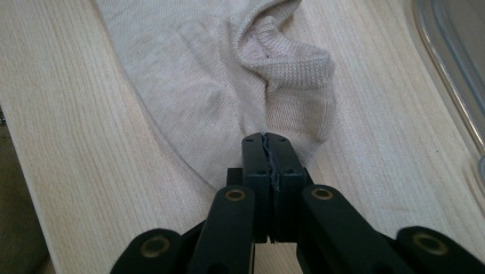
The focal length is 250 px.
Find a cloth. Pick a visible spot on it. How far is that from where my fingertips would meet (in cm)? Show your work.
Where the fingertips would meet: at (261, 156), depth ~ 11.2 cm
Cloth: at (231, 82), depth ~ 10.2 cm
Ahead = object depth - fingertip depth = 10.2 - 11.2 = -1.0 cm
Right of the fingertips ~ -1.3 cm
Down from the fingertips ~ -3.1 cm
Straight-line distance = sqrt(ahead**2 + right**2 + down**2) = sqrt((-1.0)**2 + (-1.3)**2 + (-3.1)**2) = 3.5 cm
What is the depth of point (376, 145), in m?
0.11
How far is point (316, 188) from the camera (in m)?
0.07
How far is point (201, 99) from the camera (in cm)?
10.9
